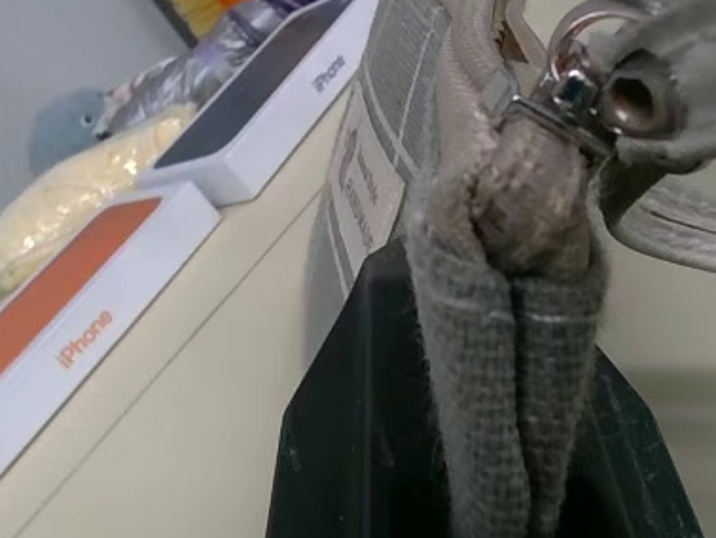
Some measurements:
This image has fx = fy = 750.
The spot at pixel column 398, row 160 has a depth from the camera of 122 millimeters.
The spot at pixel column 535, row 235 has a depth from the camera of 57 millimeters.
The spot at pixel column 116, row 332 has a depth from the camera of 323 millimeters.
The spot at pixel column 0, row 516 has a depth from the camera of 274 millimeters.
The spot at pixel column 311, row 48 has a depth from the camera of 391 millimeters.
